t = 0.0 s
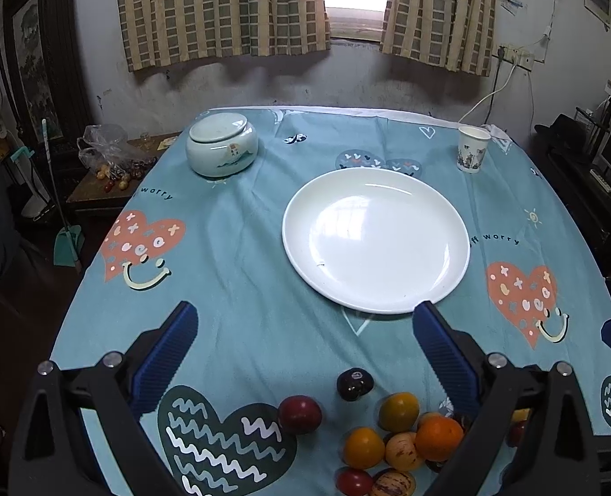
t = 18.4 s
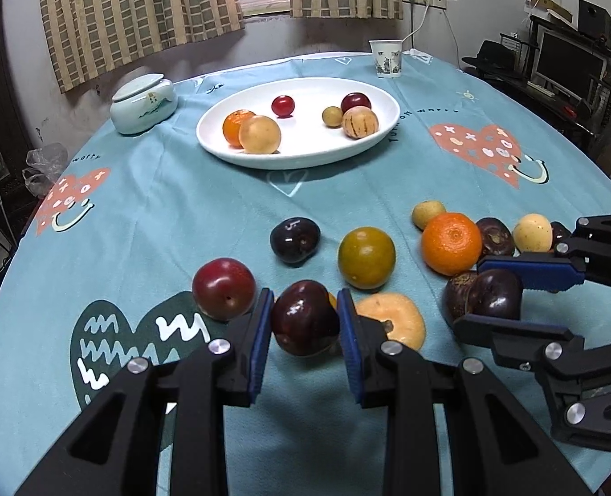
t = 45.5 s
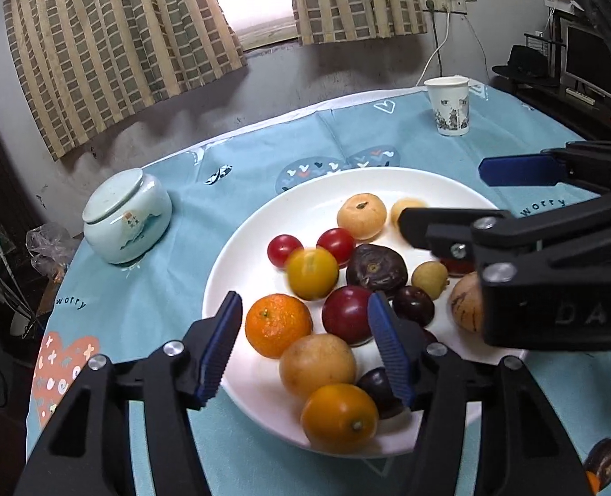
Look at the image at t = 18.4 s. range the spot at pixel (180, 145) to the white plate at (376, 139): 251 millimeters
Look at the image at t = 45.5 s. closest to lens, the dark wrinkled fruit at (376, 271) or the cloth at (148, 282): The dark wrinkled fruit
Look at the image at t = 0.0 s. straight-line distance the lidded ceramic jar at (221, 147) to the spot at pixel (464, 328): 446 millimeters
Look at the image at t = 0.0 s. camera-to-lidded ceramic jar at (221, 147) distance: 416 millimeters
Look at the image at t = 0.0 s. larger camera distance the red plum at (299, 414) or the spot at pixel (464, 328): The spot at pixel (464, 328)
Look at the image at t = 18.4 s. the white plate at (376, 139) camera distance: 248 millimeters
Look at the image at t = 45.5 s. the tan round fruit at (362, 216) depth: 226 millimeters
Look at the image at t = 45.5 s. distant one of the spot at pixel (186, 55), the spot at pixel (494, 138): The spot at pixel (186, 55)
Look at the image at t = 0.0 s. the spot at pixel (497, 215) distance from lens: 397 millimeters
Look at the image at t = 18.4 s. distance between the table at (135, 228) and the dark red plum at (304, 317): 209 millimeters
